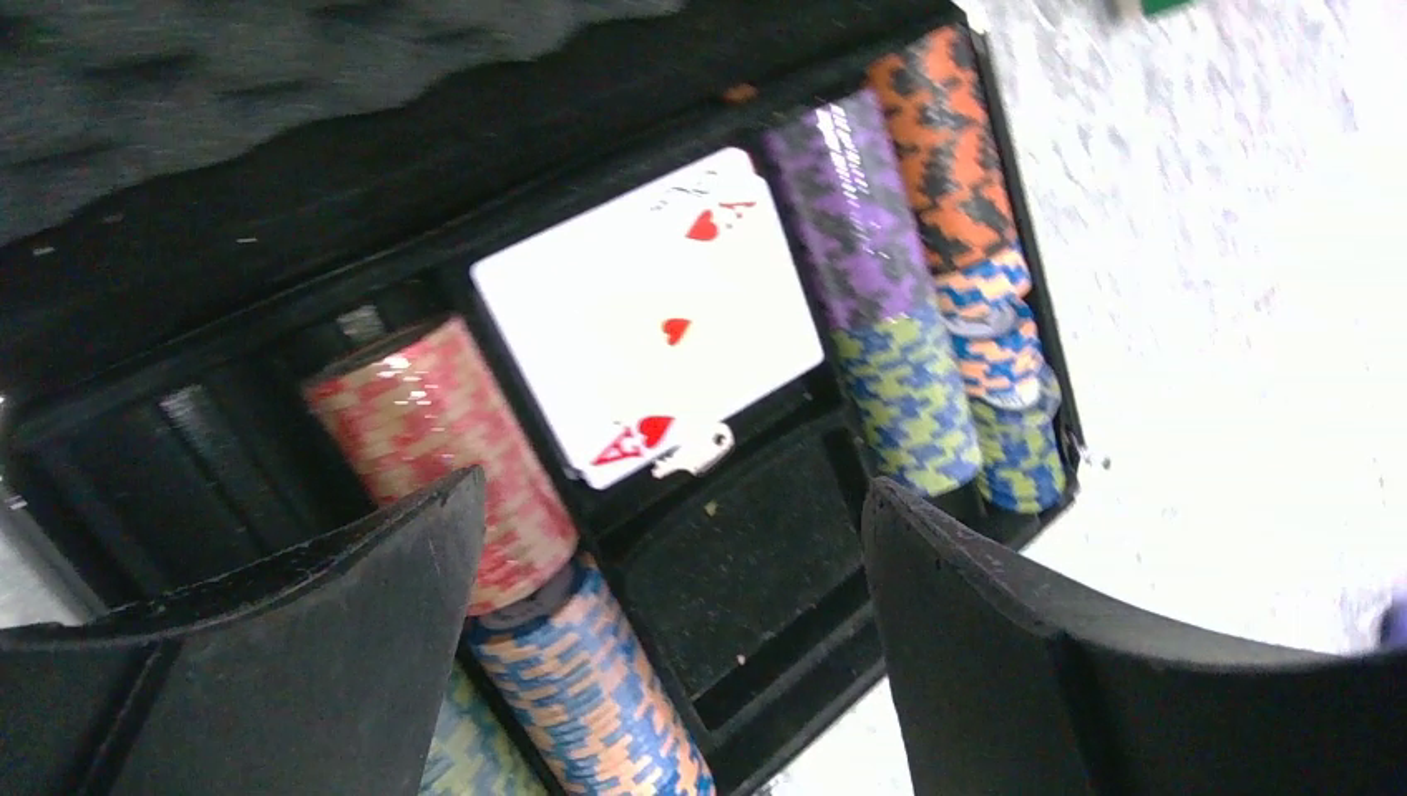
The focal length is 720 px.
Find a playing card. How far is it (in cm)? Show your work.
Position in the image: (647, 299)
Edges: (606, 204), (715, 424)
Apparent span = √((715 − 606)² + (424 − 204)²) = 246 px
Actual span ≈ 7.2 cm
Distance from the camera = focal length × actual span / apparent span = 720 × 7.2 / 246 = 21.1 cm
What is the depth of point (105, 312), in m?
0.134
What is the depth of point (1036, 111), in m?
0.314
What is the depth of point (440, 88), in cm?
15.6
